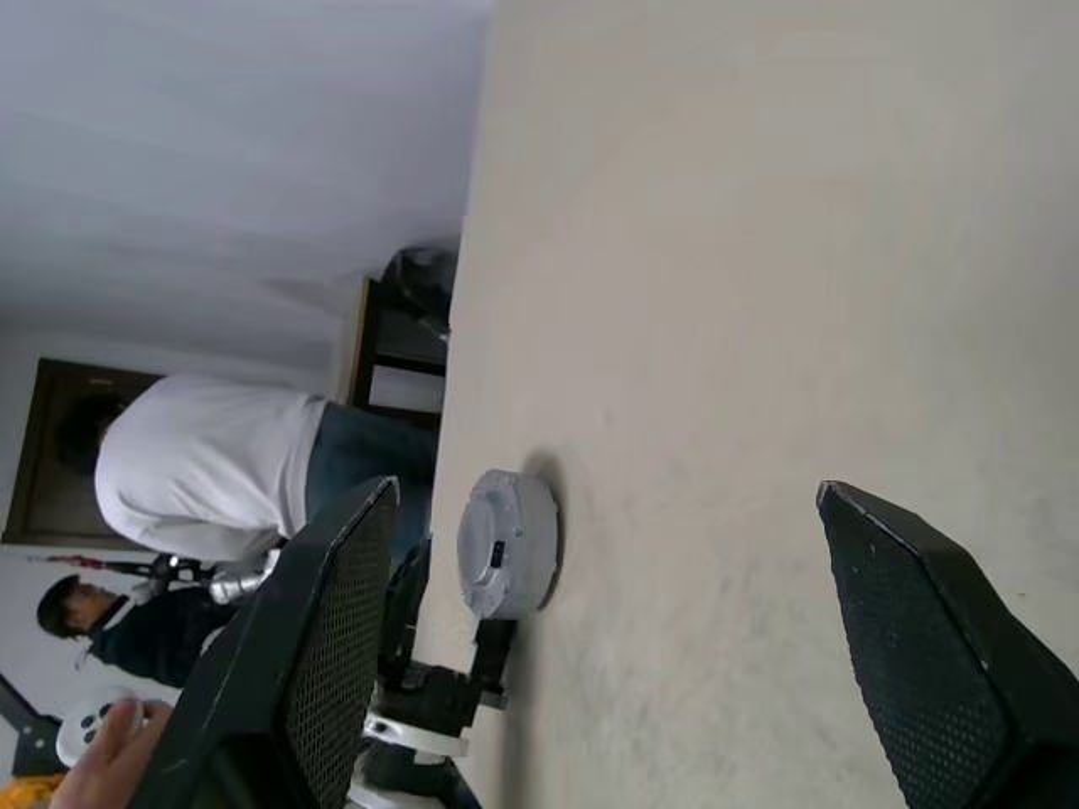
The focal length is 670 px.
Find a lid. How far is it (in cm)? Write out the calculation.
Position in the image: (508, 540)
Edges: (509, 472), (509, 619)
Size in pixels = 619 − 472 = 147 px
Real size ≈ 8.3 cm
Depth = focal length × real size ÷ size in pixels = 670 × 8.3 ÷ 147 = 37.8 cm
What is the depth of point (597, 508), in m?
0.33
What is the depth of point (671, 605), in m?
0.26
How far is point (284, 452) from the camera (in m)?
1.22
